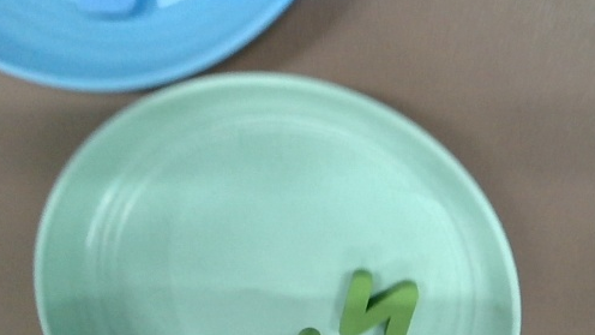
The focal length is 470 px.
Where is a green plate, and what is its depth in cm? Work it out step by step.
Pixel: (210, 223)
Endpoints: (35, 258), (508, 243)
Size in pixels = √((508 − 35)² + (258 − 243)²) = 473 px
True size ≈ 18.3 cm
Distance = focal length × true size ÷ size in pixels = 470 × 18.3 ÷ 473 = 18.2 cm
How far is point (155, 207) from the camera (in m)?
0.199
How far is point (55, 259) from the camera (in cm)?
18.8
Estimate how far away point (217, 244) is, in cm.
20.5
